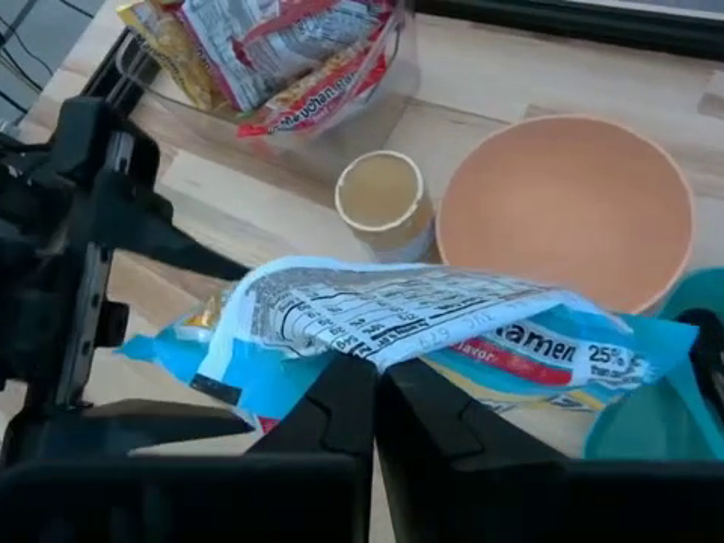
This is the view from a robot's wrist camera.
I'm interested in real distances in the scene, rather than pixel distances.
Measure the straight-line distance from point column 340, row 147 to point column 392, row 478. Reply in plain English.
The distance is about 0.42 m.

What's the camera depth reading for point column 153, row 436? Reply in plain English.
It's roughly 0.18 m from the lens.

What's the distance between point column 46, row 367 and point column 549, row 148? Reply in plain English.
My estimate is 0.33 m.

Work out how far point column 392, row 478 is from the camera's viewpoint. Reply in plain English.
Estimated at 0.08 m.

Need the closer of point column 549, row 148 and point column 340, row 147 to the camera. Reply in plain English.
Looks like point column 549, row 148.

